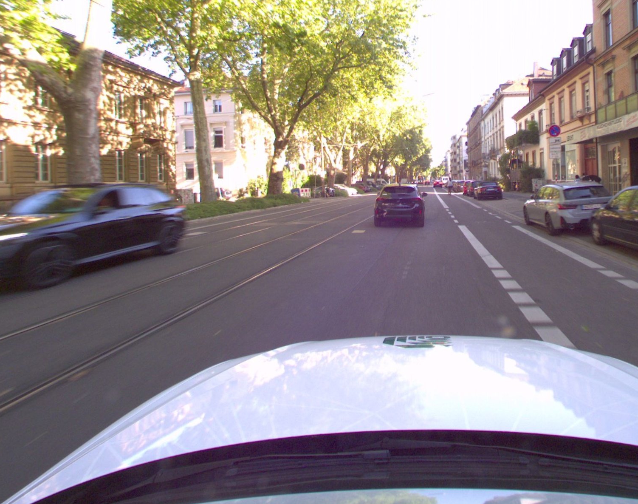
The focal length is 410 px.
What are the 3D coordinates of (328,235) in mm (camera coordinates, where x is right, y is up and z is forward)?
(348, 488, 11917)

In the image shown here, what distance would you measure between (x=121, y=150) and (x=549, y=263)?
32678mm

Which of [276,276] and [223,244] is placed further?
[223,244]

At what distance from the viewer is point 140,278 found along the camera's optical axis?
750 centimetres

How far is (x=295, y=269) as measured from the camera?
24.2 feet

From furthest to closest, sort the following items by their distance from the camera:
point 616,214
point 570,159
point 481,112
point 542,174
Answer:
point 481,112 > point 542,174 > point 570,159 > point 616,214

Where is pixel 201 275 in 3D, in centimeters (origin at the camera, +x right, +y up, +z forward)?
(-180, -31, 743)

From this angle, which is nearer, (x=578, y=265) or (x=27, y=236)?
(x=578, y=265)

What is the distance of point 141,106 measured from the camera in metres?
34.4

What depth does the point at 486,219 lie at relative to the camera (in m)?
15.4

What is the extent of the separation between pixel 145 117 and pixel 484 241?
31.9 meters

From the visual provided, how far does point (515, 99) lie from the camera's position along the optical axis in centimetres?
4564

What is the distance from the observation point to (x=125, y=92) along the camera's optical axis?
32.3m

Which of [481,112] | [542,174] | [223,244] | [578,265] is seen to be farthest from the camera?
[481,112]

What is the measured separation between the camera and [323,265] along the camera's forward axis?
7593 millimetres

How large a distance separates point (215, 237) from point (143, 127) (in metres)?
24.6

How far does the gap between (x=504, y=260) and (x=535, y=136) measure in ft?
101

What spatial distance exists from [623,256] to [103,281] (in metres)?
9.04

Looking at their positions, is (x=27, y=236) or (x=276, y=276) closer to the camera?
(x=276, y=276)

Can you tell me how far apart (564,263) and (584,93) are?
2130 cm

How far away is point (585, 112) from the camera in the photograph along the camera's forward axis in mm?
21841

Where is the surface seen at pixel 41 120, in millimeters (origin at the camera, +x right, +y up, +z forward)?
(-15723, 7872, 27352)

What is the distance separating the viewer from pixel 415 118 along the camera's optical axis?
62029mm
